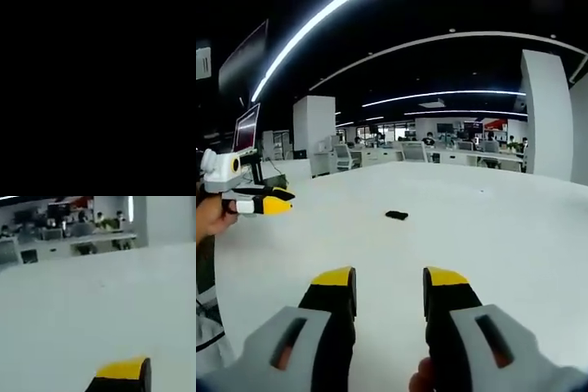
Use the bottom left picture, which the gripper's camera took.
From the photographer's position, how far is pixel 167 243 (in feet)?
8.13

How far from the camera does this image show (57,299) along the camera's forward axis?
0.45 meters

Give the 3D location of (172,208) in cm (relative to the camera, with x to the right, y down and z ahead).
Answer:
(89.2, -107.2, 232.6)

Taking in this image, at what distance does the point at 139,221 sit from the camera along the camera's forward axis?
2.64 m

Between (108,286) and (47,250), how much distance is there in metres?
1.85

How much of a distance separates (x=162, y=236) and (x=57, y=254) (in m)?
1.31

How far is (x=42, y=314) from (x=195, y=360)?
275 millimetres

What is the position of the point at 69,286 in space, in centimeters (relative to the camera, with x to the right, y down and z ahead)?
(-7.4, -1.8, 53.4)

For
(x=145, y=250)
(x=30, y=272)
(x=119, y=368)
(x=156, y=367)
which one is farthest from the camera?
(x=145, y=250)

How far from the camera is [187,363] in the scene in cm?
19.0

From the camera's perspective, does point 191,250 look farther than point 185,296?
Yes

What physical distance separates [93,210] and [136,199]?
2.52 m

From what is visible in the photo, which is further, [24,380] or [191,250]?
[191,250]

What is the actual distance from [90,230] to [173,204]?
1846 millimetres

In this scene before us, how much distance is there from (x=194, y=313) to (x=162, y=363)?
0.405ft

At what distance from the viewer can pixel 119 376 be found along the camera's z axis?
94mm

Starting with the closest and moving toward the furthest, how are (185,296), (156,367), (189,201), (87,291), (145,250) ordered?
1. (156,367)
2. (185,296)
3. (87,291)
4. (145,250)
5. (189,201)

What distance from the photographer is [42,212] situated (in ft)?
15.43

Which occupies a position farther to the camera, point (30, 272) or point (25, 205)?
point (25, 205)

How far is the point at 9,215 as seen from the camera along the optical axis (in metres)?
4.72

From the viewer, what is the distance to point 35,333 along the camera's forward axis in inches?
12.28

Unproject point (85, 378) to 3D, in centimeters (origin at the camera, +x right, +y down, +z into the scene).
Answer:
(-1.9, 8.5, 20.3)

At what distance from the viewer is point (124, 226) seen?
4.72 metres
